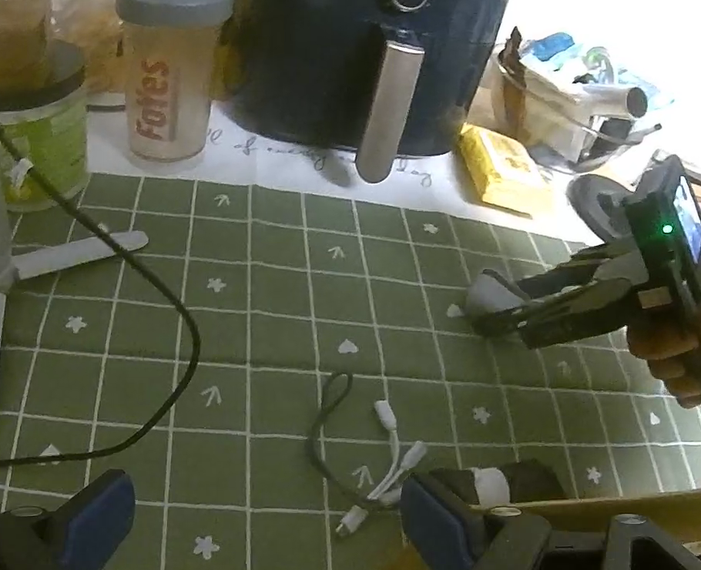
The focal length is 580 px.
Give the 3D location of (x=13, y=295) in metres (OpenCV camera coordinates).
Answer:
(-0.239, 0.003, 0.358)

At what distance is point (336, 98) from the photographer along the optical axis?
0.520 m

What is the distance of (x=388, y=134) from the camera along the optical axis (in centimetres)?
48.5

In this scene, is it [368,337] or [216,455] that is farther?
[368,337]

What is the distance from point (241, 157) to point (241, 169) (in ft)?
0.066

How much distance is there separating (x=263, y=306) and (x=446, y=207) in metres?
0.238

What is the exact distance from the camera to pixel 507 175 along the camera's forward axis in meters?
0.573

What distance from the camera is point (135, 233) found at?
423 mm

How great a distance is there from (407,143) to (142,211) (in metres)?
0.275

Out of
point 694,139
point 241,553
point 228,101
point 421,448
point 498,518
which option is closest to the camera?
point 498,518

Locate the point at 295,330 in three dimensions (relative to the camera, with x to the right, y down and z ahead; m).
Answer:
(-0.039, 0.032, 0.408)

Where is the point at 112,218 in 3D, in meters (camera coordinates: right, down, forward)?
(-0.191, -0.057, 0.435)

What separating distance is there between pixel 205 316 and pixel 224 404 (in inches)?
2.83

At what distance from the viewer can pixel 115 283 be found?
0.392 metres

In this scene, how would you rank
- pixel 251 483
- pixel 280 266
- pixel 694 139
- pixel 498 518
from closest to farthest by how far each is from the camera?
1. pixel 498 518
2. pixel 251 483
3. pixel 280 266
4. pixel 694 139

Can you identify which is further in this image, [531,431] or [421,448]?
[531,431]

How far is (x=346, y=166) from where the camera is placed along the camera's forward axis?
1.851 feet

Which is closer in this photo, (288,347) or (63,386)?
(63,386)

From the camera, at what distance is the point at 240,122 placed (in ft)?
1.874

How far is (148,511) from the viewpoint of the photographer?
11.42 inches

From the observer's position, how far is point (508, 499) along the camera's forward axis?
0.323m

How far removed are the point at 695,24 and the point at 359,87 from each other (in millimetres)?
753

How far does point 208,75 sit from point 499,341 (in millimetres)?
322
